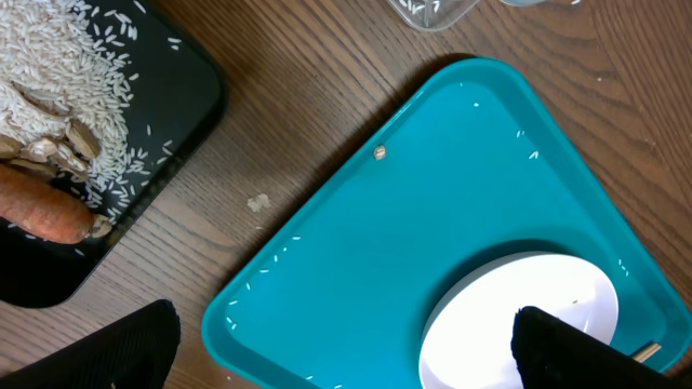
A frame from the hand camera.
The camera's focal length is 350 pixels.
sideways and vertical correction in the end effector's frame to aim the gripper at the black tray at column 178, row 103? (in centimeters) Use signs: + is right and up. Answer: [-10.1, 2.9]
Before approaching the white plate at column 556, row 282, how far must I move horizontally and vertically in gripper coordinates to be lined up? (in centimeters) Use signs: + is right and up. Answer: [18.7, -13.4]
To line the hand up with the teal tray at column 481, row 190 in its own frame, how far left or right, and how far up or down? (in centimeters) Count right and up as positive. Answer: [10.3, -4.2]
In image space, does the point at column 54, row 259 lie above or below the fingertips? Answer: above
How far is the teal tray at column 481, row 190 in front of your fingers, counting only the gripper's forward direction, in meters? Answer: 0.172
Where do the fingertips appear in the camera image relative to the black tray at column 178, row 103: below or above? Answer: below
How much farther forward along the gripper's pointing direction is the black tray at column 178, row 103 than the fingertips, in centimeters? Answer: 14.4
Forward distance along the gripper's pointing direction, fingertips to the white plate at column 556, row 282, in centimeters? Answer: 17.5
